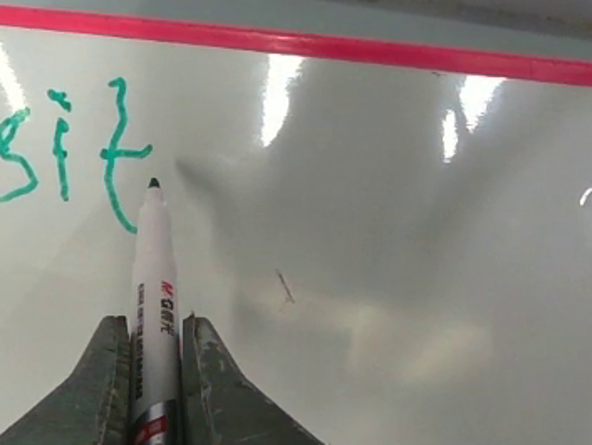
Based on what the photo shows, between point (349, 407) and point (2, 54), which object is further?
point (349, 407)

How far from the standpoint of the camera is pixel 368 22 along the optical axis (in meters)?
0.54

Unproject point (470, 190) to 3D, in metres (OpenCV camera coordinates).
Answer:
(0.045, -0.008, 0.202)

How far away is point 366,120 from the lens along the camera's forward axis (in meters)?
0.20

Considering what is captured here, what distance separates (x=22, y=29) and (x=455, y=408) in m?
0.17

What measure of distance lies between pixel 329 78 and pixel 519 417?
0.11 metres

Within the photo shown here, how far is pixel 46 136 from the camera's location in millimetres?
206

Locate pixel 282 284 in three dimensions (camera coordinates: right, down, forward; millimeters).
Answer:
(-5, 18, 213)

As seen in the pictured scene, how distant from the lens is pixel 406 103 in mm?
196

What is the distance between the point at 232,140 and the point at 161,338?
92 millimetres

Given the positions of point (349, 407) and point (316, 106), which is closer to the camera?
point (316, 106)

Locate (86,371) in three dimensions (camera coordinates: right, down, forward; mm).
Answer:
(-32, 23, 105)

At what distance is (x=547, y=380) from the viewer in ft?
0.70

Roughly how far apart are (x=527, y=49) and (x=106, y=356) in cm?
47.5

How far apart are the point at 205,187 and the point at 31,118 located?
5.6 centimetres

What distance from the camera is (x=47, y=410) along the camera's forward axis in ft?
0.29

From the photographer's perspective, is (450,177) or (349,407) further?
(349,407)

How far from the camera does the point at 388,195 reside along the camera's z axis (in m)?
0.20

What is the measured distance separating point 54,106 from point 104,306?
63 mm

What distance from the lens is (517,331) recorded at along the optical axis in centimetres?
21.1

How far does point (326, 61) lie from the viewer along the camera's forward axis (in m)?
0.20
